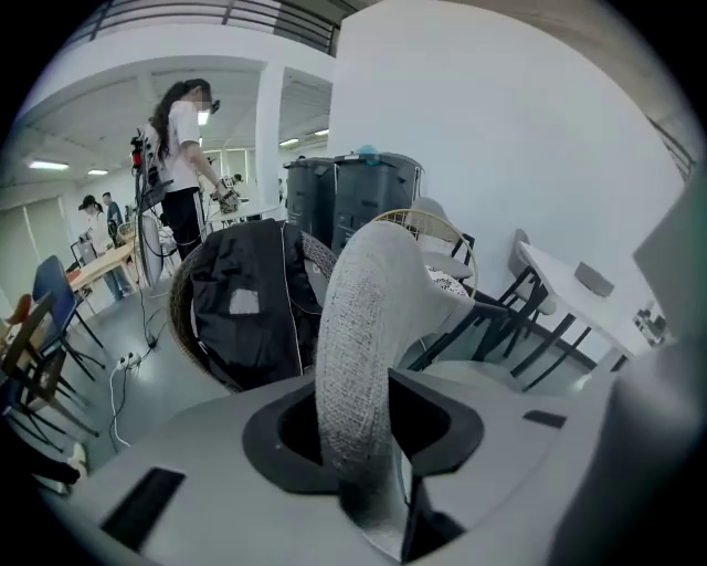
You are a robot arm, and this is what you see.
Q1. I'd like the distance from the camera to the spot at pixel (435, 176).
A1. The camera is separated from the spot at pixel (435, 176) by 130.7 cm.

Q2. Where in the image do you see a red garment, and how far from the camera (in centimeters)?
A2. I can't see the red garment here.

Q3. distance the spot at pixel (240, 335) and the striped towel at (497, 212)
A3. I don't see any striped towel in this image.

